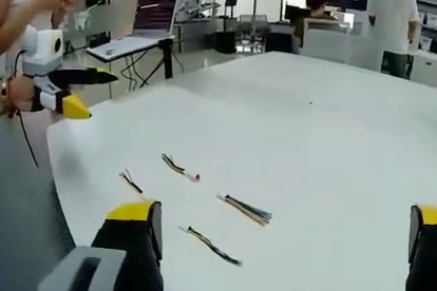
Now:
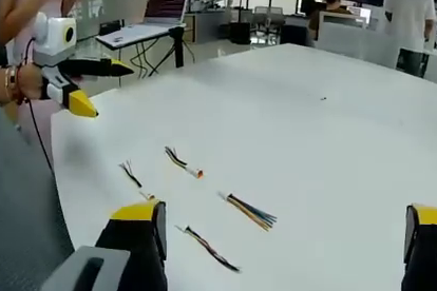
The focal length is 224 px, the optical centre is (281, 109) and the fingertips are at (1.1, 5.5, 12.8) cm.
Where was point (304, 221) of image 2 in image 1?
[298, 217]
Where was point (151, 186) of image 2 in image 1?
[150, 191]
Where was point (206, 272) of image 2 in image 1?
[207, 267]
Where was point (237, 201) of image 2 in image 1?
[234, 201]
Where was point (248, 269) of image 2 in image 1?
[247, 263]
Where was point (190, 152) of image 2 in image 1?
[186, 158]
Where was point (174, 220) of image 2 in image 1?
[176, 222]
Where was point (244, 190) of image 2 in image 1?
[239, 189]
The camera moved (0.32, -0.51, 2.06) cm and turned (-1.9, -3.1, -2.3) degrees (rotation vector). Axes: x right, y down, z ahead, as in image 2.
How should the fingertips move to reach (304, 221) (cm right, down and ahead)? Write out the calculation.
In image 1: (298, 217)
Lens distortion: too large to triangulate
Estimated depth ≈ 23.7 cm
Right of the camera ≈ 2.7 cm
Down from the camera ≈ 13.2 cm
Offset = (right, down, depth) − fingertips = (2.7, 13.2, 23.7) − (1.1, 5.5, 12.8) = (1.6, 7.7, 10.9) cm
Would closing now pinch that exact spot? no
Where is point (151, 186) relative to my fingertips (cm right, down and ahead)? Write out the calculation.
In image 1: (150, 191)
Lens distortion: too large to triangulate
Estimated depth ≈ 25.5 cm
Right of the camera ≈ -17.8 cm
Down from the camera ≈ 10.5 cm
Offset = (right, down, depth) − fingertips = (-17.8, 10.5, 25.5) − (1.1, 5.5, 12.8) = (-18.9, 5.0, 12.7) cm
Would closing now pinch that exact spot? no
